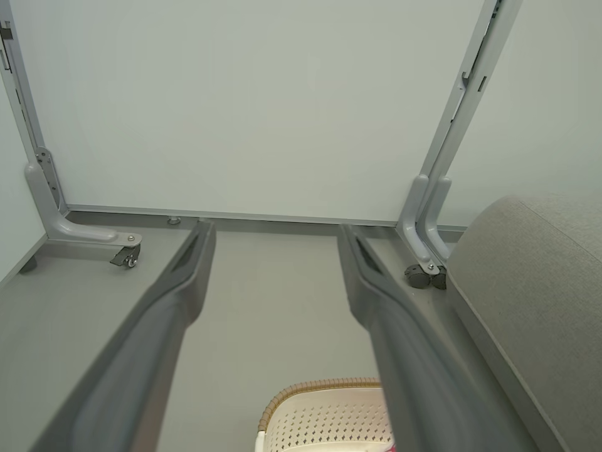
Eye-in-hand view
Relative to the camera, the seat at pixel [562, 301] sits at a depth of 0.48 meters.
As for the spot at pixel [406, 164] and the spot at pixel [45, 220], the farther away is the spot at pixel [406, 164].
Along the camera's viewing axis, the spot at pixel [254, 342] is 0.63 meters out.
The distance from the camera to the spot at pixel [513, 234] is 0.58 meters.
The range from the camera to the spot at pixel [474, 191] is 0.93 meters.
